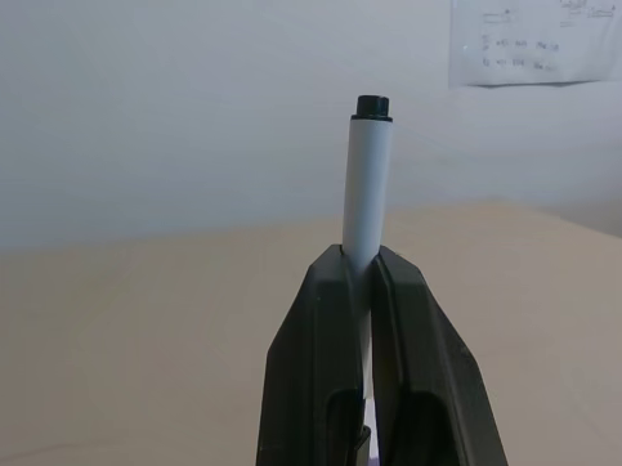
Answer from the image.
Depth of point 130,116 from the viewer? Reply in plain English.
92.5 centimeters from the camera.
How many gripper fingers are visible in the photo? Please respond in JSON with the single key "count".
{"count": 2}
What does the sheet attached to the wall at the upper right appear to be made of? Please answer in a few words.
Paper
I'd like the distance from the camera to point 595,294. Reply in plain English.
I'd say 61.0 centimeters.
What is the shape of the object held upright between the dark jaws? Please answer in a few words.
A long, slender cylinder
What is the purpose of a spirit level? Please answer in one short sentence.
A spirit level is used to check whether a surface is horizontal or vertical.
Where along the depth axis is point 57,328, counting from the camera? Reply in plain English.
57.5 centimeters, roughly.
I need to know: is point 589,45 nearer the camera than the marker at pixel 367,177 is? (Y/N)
N.
